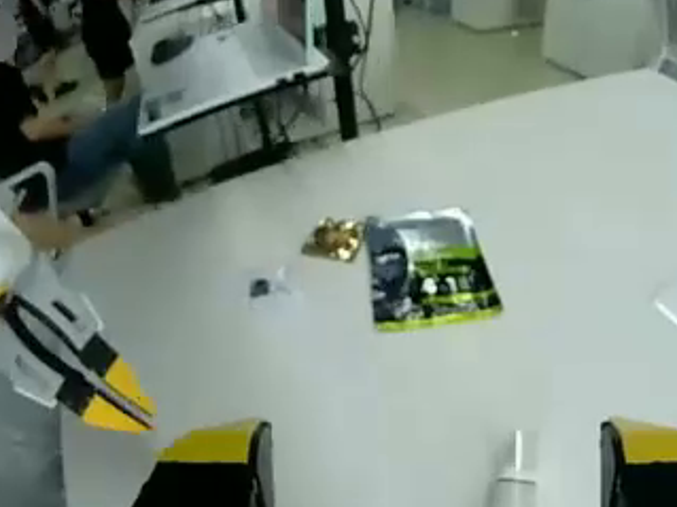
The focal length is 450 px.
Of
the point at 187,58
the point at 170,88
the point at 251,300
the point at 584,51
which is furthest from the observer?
the point at 584,51

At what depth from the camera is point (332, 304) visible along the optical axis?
42.9 cm

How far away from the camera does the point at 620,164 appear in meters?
0.523

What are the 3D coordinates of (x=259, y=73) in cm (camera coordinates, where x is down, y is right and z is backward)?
(-23.8, -11.4, -57.1)

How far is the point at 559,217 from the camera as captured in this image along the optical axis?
46.4cm

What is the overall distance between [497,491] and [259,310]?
0.274m

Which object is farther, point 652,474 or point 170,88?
point 170,88

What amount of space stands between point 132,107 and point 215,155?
461 mm

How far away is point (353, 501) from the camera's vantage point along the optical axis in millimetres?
287

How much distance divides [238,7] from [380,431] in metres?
1.522

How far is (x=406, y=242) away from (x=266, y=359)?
18.9cm

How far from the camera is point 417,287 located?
422 mm

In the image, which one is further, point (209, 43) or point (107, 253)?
point (209, 43)

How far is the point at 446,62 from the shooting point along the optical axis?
2702 mm

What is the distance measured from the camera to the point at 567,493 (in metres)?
0.255

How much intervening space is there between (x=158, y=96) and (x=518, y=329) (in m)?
0.559

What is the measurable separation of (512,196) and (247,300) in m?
0.324

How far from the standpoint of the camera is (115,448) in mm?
342

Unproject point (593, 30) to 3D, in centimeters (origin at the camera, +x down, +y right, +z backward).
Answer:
(-128.8, 139.7, -204.3)

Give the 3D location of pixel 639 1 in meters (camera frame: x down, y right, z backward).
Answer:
(-1.296, 1.456, -1.635)

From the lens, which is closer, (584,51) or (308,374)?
(308,374)

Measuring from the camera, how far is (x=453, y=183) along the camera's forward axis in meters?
0.541

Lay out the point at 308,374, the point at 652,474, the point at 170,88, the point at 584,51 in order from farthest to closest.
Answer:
1. the point at 584,51
2. the point at 170,88
3. the point at 308,374
4. the point at 652,474
